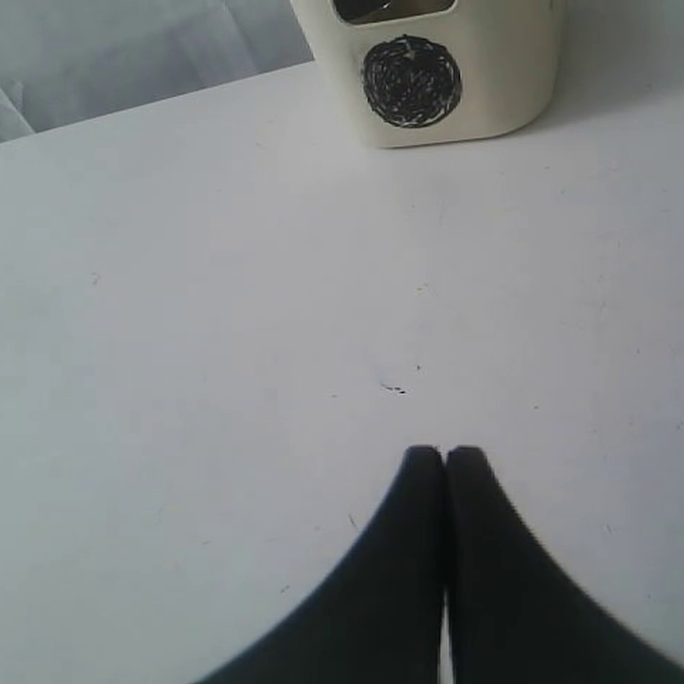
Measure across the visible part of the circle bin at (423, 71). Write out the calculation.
Physical size ≈ 15.5 cm
Opposite edges: (325, 73), (556, 73)
Size in the image = 556 − 325 = 231 px
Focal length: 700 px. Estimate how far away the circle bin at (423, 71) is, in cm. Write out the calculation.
Depth = focal length × physical size ÷ size in the image = 700 × 15.5 ÷ 231 = 47.0 cm
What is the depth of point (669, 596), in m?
0.227
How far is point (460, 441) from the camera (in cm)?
29.4
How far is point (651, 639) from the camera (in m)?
0.220
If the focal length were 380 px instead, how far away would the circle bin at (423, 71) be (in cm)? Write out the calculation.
Depth = focal length × physical size ÷ size in the image = 380 × 15.5 ÷ 231 = 25.5 cm
